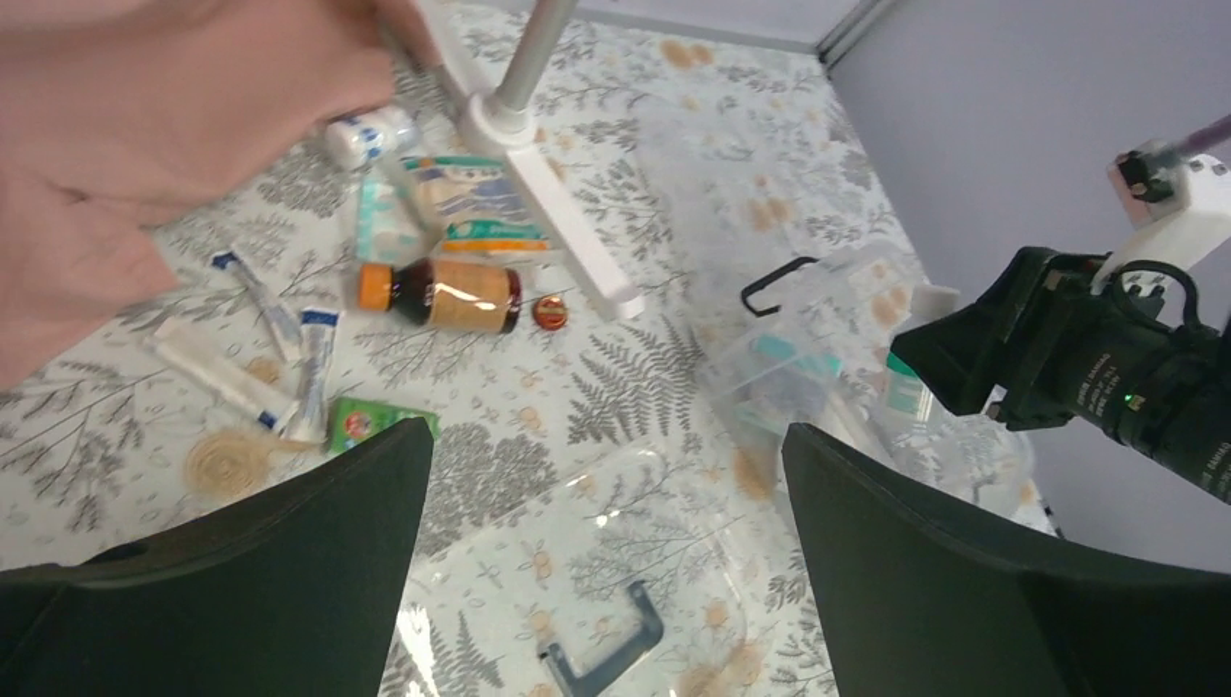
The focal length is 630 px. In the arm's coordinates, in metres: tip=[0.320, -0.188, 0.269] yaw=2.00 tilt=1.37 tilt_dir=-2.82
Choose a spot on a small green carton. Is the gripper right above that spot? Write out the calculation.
Small green carton: pixel (365, 417)
Where the gripper would land: (401, 569)
Gap right in the picture: about -0.036 m
Gap up in the picture: about 0.079 m
Picture right, in the arm's axes = (cos(yaw), sin(yaw)) = (cos(2.00), sin(2.00)) = (-0.416, 0.909)
Picture up, in the arm's axes = (-sin(yaw), cos(yaw)) = (-0.909, -0.416)
Move = gap right * picture right + gap up * picture up = -0.036 * (-0.416, 0.909) + 0.079 * (-0.909, -0.416) = (-0.057, -0.066) m
Target = tip + move = (0.320, -0.188) + (-0.057, -0.066) = (0.263, -0.254) m
Length of the move = sqrt((-0.057)^2 + (-0.066)^2) = 0.087 m
Lined up (within 0.02 m)? 0.087 >= 0.02, so no
